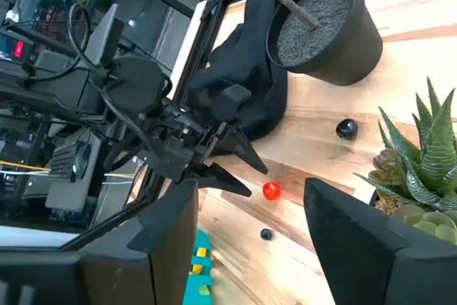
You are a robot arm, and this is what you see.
What's the approach distance from the fingertips to the small dark ball at pixel (x=346, y=129) in cm? Just the number.
=> 23.1
If you want to line up with the small dark ball at pixel (x=346, y=129), is it a left or a right move?
=> right
Camera view: the red cherry left or right of the gripper?
=> right
How far must the jaws travel forward to reach the level of the red cherry in cm? Just the number.
=> 26.3
